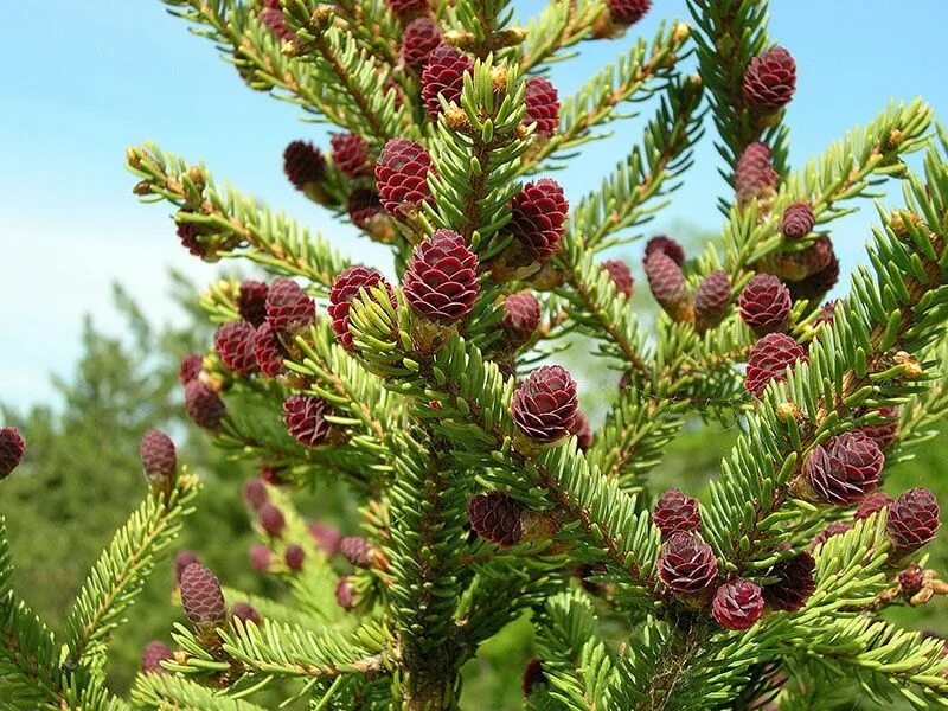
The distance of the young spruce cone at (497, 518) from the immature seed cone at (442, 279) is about 3 in.
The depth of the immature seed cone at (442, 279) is 12 in.
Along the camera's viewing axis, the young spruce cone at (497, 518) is 14 in out.
